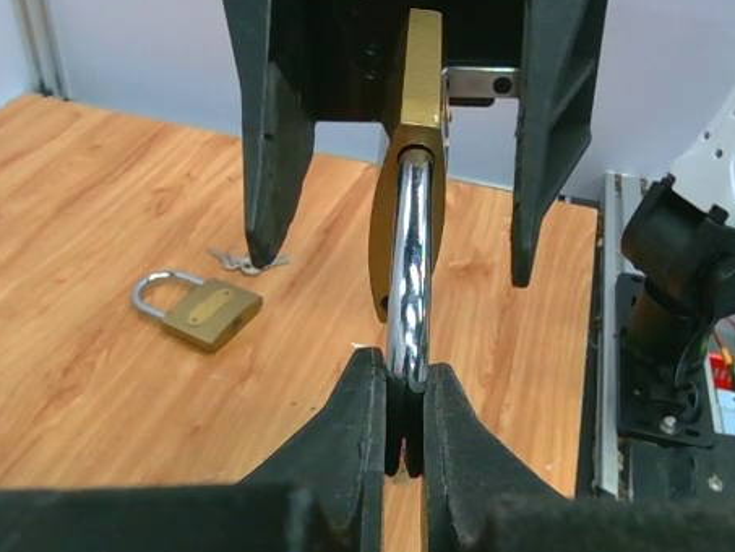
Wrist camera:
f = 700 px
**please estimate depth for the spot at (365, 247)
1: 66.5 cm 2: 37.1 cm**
1

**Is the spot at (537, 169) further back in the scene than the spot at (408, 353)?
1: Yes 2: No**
1

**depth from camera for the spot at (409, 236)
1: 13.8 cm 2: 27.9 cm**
1

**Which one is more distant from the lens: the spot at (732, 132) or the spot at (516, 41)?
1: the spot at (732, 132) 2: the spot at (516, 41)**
1

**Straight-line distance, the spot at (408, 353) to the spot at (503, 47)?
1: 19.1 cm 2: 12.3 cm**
2

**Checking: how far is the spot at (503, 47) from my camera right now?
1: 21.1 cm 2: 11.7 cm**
1

